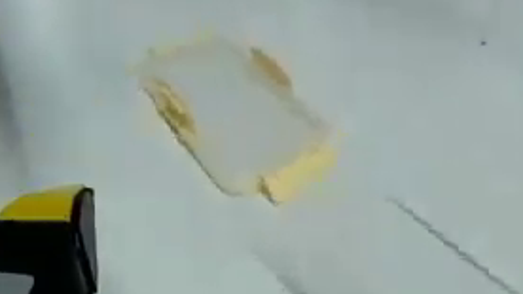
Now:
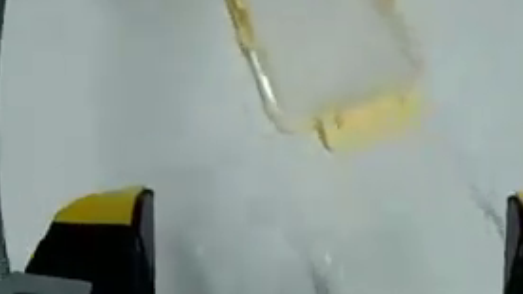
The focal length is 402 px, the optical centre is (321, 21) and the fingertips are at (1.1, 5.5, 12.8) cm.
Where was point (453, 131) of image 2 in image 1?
[369, 171]
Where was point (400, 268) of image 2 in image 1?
[363, 274]
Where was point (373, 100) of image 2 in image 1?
[296, 159]
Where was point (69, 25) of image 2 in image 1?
[27, 147]
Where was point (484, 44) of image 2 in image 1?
[372, 106]
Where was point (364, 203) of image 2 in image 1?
[316, 233]
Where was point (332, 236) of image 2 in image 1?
[298, 261]
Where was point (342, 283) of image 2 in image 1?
out of view
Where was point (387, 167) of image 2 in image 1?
[324, 205]
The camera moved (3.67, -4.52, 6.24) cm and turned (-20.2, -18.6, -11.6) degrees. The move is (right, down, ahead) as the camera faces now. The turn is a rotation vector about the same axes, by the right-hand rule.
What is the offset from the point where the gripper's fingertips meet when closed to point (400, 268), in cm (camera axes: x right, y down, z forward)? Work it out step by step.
In image 1: (363, 274)
Lens distortion: large, but it has little effect on this depth
Without the rotation = (363, 274) rotated by (20.2, 18.6, 11.6) degrees = (452, 131)
Disparity in y = 131 - 268 = -137 px
Pixels from centre = 131 - 21 = 110 px
Depth = (focal length · move down - pixels from centre · move ahead) / disparity = (402 · (-4.52) - 110 · 6.24) / (-137) = (-1817.04 - 686.4) / (-137) = -2503.44 / (-137) = 18.3 cm
Right of the camera ≈ 4.2 cm
Down from the camera ≈ 13.2 cm
Offset = (right, down, depth) - fingertips = (4.2, 13.2, 18.3) - (1.1, 5.5, 12.8) = (3.1, 7.7, 5.5) cm
Would the fingertips close on that exact spot? no
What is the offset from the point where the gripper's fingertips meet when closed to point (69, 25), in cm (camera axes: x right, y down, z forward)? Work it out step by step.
In image 1: (27, 147)
Lens distortion: too large to triangulate
Depth by eye ≈ 24.8 cm
Right of the camera ≈ -18.1 cm
Down from the camera ≈ 0.3 cm
Offset = (right, down, depth) - fingertips = (-18.1, 0.3, 24.8) - (1.1, 5.5, 12.8) = (-19.2, -5.2, 12.0) cm
Would the fingertips close on that exact spot? no
